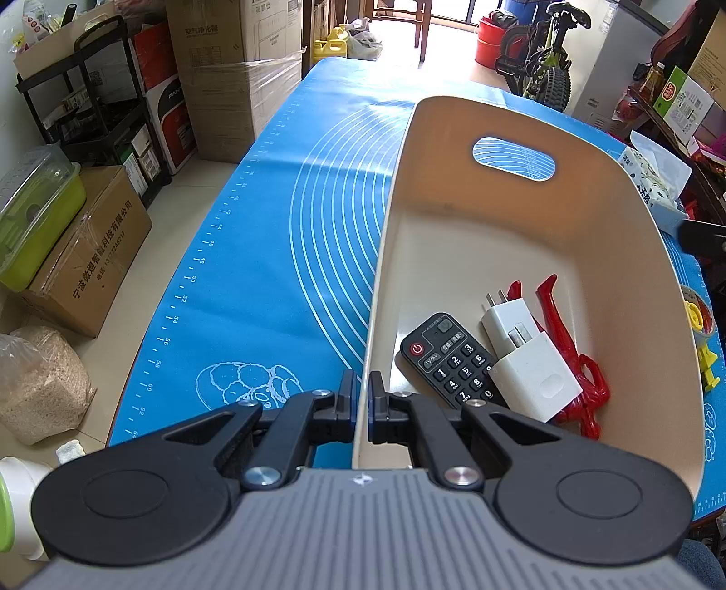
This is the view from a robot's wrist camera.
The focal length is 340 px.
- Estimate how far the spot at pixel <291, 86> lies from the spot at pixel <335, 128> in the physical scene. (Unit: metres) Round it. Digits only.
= 0.79
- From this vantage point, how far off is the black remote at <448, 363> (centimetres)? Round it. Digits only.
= 22
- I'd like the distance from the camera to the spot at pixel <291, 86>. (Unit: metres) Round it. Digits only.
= 0.96
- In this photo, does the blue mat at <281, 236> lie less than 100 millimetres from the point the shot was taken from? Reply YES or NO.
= NO
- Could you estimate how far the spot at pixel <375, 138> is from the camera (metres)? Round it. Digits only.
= 0.38
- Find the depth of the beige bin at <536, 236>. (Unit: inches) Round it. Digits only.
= 12
